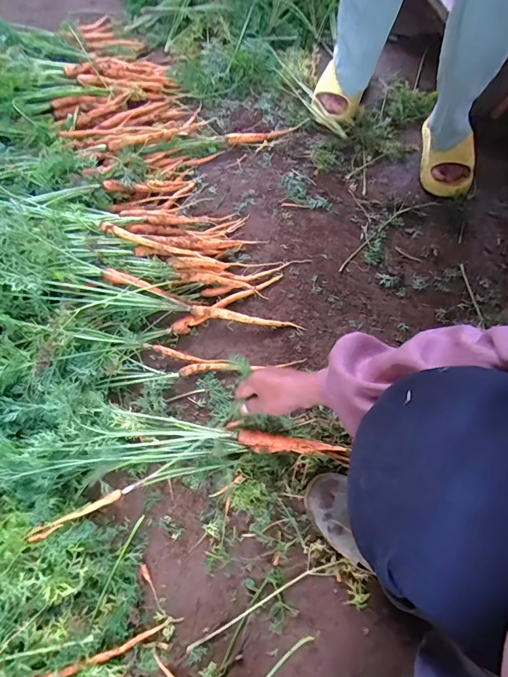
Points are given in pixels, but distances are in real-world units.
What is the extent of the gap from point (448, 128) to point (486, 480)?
2.785 feet

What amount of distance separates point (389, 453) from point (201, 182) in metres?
0.805

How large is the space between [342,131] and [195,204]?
1.262 ft

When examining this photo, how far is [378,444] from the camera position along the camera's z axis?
0.244m

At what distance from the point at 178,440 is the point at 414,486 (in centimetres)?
45.9

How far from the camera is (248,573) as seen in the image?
569mm

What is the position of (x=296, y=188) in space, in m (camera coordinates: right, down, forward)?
(0.092, -0.325, 0.880)

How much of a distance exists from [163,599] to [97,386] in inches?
12.91

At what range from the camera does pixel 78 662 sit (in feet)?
1.631

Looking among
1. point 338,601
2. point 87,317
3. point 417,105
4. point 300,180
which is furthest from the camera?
point 417,105

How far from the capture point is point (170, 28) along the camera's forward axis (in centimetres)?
113.6

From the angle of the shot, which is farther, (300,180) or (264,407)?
(300,180)

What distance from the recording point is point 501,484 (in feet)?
0.663

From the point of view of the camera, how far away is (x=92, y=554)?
0.568m

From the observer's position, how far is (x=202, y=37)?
1.098 m

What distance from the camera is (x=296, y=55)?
1.054 metres

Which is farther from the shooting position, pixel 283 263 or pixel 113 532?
pixel 283 263

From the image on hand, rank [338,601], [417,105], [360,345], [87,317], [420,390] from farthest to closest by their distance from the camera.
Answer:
1. [417,105]
2. [87,317]
3. [338,601]
4. [360,345]
5. [420,390]

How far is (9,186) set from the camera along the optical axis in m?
0.737

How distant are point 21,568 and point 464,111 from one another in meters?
1.105

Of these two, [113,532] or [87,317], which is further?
[87,317]

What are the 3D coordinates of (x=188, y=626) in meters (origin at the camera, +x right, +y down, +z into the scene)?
(-0.089, 0.391, 0.551)

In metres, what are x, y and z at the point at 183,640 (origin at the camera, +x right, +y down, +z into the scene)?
(-0.094, 0.403, 0.541)
